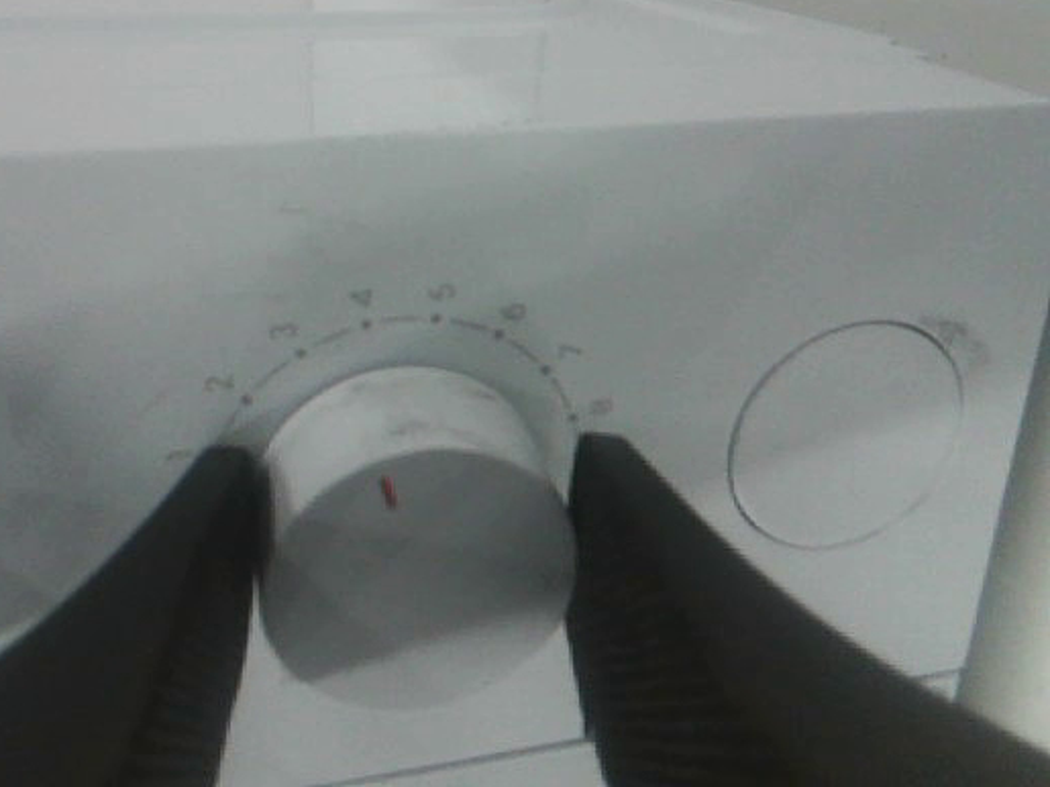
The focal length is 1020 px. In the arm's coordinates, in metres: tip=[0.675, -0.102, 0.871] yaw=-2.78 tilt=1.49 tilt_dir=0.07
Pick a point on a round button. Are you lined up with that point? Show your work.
Round button: at (847, 431)
Going straight down, the gripper lands at: (400, 525)
Error right in the picture ≈ -0.012 m (as if seen from straight overhead; perspective puts the point's pixel right of the landing spot)
Error up in the picture ≈ 0.008 m
Picture right, in the arm's axes = (cos(yaw), sin(yaw)) = (cos(-2.78), sin(-2.78)) = (-0.935, -0.354)
Picture up, in the arm's axes = (-sin(yaw), cos(yaw)) = (0.354, -0.935)
Move = error right × picture right + error up × picture up = -0.012 × (-0.935, -0.354) + 0.008 × (0.354, -0.935) = (0.014, -0.003) m
Goal = tip + move = (0.675, -0.102) + (0.014, -0.003) = (0.689, -0.105) m
Distance to move = √(0.014² + (-0.003)²) = 0.014 m
Lined up (within 0.02 m)? 0.014 < 0.02, so yes
